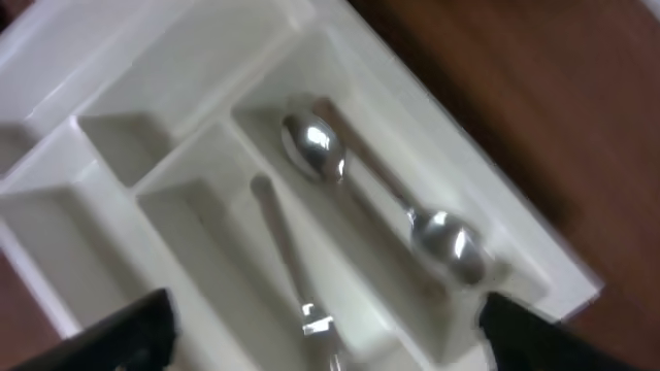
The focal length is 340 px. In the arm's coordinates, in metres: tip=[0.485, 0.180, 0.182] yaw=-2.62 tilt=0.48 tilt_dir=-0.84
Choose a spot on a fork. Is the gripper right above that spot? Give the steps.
Fork: pixel (294, 269)
Spot straight below the gripper: (351, 236)
Offset right in the picture: about -0.050 m
Offset up in the picture: about -0.032 m
Picture right, in the arm's axes = (cos(yaw), sin(yaw)) = (cos(-2.62), sin(-2.62)) = (-0.867, -0.498)
Picture up, in the arm's axes = (-sin(yaw), cos(yaw)) = (0.498, -0.867)
Move = offset right * picture right + offset up * picture up = -0.050 * (-0.867, -0.498) + (-0.032) * (0.498, -0.867) = (0.027, 0.053) m
Target = tip + move = (0.485, 0.180) + (0.027, 0.053) = (0.512, 0.233) m
Length of the move = sqrt(0.027^2 + 0.053^2) = 0.059 m
Lined up (within 0.02 m)? 0.059 >= 0.02, so no
